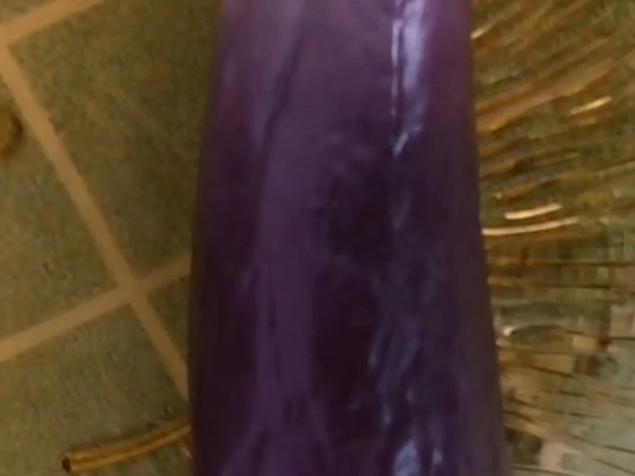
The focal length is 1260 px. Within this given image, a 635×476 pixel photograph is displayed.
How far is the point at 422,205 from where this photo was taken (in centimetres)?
14.9

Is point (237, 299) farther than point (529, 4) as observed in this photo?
No

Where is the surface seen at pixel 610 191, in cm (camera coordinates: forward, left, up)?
(18.7, -4.4, 0.7)

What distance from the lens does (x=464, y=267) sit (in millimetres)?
154

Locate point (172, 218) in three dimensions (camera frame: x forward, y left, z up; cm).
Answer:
(18.1, 2.0, 0.3)

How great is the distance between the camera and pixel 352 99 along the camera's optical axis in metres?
0.15

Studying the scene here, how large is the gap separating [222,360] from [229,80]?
33mm

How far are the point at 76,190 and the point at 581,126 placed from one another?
0.238 ft

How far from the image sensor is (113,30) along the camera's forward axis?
17.5cm

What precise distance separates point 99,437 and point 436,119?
2.87 inches

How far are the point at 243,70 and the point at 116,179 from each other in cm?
3.5

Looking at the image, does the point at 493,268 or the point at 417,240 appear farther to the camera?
the point at 493,268

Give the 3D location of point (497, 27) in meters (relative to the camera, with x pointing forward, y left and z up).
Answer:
(0.182, -0.026, 0.030)

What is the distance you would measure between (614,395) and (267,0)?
0.276 feet

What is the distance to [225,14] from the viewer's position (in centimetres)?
15.7

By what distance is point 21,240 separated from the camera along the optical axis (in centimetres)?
18.0

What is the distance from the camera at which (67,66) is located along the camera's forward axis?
0.18 m

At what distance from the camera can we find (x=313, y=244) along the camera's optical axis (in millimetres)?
147

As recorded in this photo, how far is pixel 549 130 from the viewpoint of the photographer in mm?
185

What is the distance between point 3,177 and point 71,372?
29 mm
